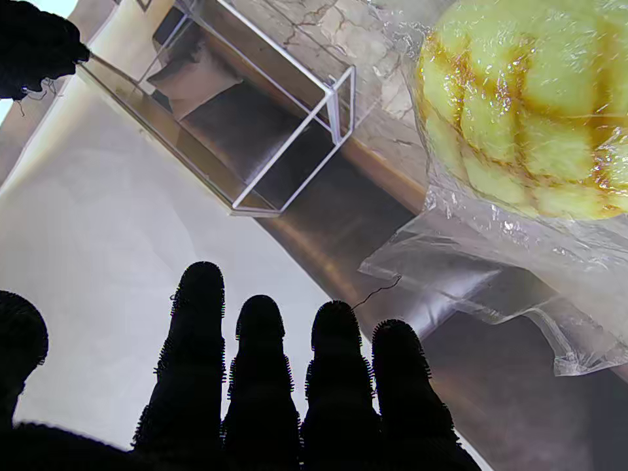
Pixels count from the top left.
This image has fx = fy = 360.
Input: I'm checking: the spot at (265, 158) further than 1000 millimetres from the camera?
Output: Nope
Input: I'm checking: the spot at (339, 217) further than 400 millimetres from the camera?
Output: Yep
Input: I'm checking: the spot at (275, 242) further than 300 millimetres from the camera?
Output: Yep
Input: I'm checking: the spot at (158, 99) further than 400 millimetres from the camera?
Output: Yep
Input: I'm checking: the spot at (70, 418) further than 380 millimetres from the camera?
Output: Yep
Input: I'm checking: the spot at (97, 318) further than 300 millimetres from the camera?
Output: Yep
